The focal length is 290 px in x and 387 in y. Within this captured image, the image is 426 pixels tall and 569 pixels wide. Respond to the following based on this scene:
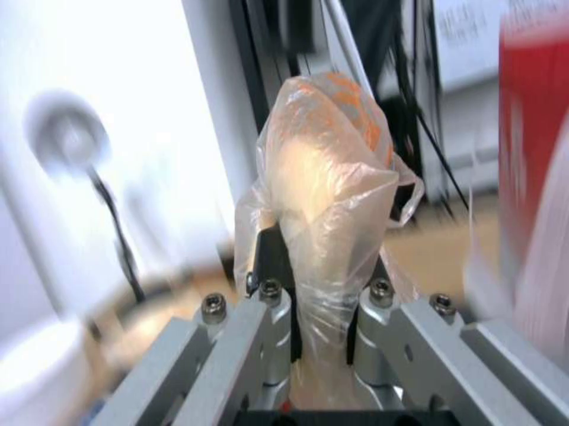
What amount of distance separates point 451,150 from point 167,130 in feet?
7.900

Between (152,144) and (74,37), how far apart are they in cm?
31.7

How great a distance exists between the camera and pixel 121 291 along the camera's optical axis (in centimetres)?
107.7

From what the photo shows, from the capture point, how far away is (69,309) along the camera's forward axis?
1193mm

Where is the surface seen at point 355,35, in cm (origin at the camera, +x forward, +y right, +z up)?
(110.0, 26.8, 52.1)

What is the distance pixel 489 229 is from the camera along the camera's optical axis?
2.009 ft

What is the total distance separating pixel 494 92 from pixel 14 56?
2.858m

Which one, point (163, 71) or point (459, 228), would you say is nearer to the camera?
point (459, 228)

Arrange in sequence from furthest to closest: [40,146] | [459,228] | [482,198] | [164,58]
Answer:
[482,198]
[164,58]
[459,228]
[40,146]

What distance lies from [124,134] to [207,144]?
0.941ft

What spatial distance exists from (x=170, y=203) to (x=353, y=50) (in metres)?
0.782

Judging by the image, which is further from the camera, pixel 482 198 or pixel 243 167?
pixel 482 198

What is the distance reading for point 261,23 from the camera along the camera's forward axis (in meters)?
0.814

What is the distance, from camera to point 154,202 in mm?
915

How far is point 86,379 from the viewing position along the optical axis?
1.874 ft

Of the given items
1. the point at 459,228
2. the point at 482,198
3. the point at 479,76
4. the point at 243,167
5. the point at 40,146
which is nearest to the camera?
the point at 40,146

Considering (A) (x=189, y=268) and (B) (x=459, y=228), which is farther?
(A) (x=189, y=268)

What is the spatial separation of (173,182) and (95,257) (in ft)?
1.531

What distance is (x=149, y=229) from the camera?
951mm

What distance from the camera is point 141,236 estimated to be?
0.970 metres

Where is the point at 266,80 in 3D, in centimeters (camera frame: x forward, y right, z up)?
(88.2, -6.0, 31.1)

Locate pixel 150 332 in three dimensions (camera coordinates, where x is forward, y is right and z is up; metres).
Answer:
(0.616, -0.292, -0.191)

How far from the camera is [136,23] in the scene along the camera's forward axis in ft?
2.494
